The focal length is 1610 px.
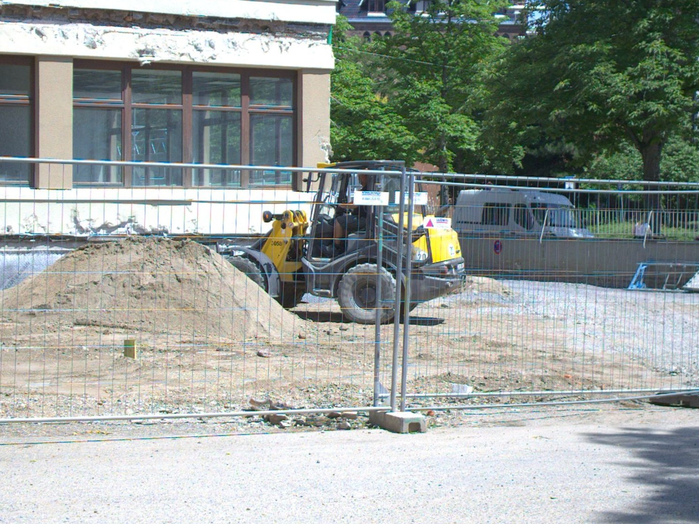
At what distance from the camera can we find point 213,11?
3262 cm

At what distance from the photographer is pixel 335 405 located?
14.0m

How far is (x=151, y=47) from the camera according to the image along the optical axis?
32.0 m

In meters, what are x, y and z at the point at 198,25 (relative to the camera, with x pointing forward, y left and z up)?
(32.69, 3.08, 4.81)

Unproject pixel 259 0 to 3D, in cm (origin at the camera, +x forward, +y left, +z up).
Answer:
(3316, 186, 537)

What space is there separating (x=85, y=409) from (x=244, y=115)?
814 inches

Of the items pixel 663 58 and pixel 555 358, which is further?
pixel 663 58

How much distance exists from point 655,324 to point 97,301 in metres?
9.01

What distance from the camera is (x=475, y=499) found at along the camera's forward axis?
9.49m

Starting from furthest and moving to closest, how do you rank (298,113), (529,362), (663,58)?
1. (663,58)
2. (298,113)
3. (529,362)

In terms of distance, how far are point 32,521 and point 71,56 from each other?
2340 centimetres

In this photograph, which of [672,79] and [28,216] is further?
[672,79]

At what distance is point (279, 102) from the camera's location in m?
33.9

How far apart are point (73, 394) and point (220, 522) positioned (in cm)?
618

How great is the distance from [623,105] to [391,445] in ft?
114

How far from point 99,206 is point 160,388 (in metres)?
17.0

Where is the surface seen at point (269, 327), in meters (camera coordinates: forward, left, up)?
(21.64, 1.08, -0.87)

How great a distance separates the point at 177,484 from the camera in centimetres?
989

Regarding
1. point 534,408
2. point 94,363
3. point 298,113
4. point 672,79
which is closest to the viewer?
point 534,408

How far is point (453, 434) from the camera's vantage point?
1242cm

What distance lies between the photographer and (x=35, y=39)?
101ft

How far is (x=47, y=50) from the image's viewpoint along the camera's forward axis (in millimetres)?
30878
